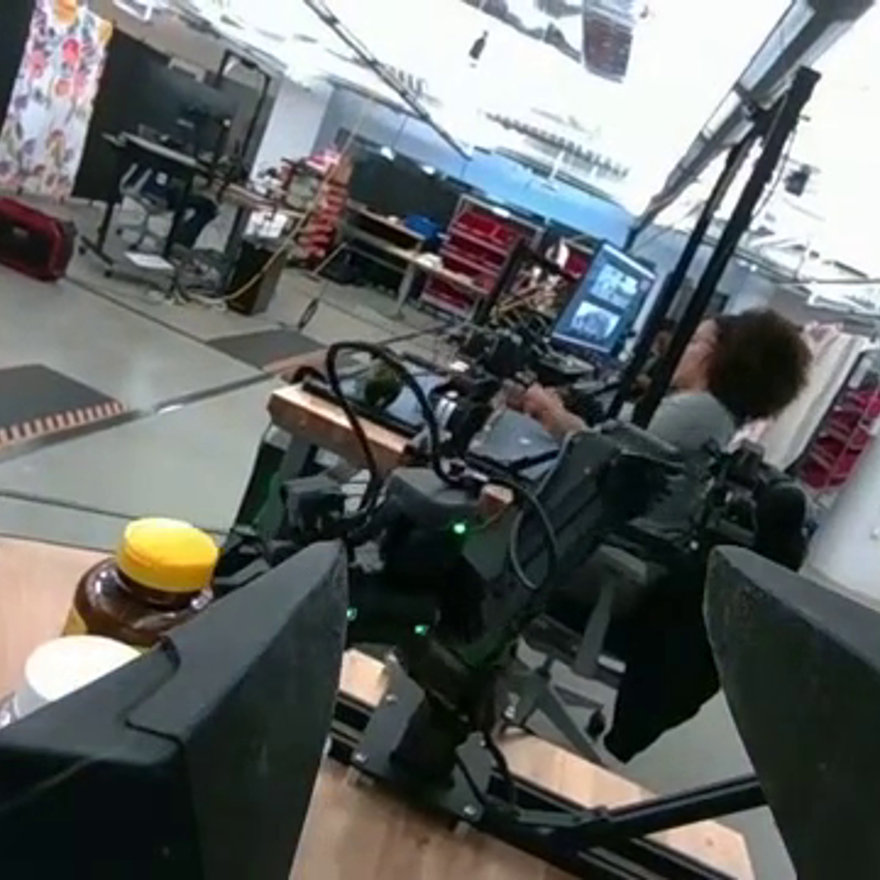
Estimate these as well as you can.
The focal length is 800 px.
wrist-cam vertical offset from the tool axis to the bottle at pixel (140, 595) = 14 cm down.
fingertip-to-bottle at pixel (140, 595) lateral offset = 17 cm to the left.
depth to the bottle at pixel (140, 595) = 38 cm.
